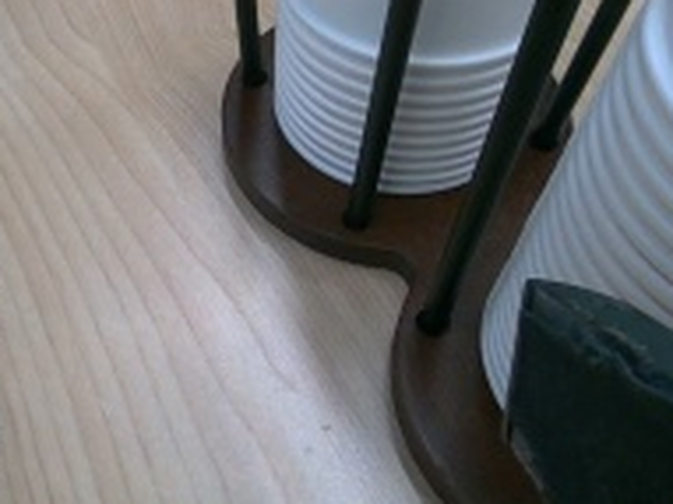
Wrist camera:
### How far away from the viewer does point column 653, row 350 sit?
Roughly 83 millimetres.

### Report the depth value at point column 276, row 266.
Around 228 millimetres.

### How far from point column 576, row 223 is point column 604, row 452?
Approximately 72 millimetres.

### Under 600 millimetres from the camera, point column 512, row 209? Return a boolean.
true

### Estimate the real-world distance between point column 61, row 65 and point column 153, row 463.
Roughly 156 millimetres in a straight line.

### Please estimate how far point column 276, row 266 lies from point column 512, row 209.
Estimated: 69 millimetres.

